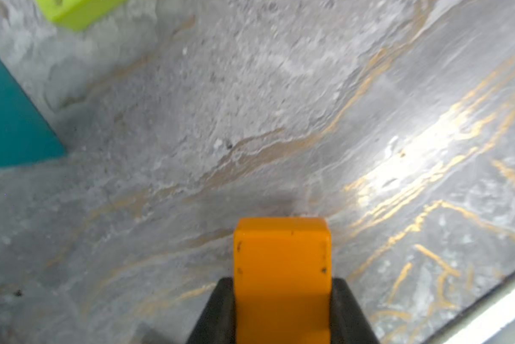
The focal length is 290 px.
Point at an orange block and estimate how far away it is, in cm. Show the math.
Location: (280, 246)
Edges: (236, 310), (329, 310)
Apparent size = 329 − 236 = 93 px
Real size ≈ 2.6 cm
Depth = focal length × real size / apparent size = 290 × 2.6 / 93 = 8.1 cm
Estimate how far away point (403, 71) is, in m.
0.111
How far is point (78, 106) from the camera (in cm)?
11.7
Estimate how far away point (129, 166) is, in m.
0.118
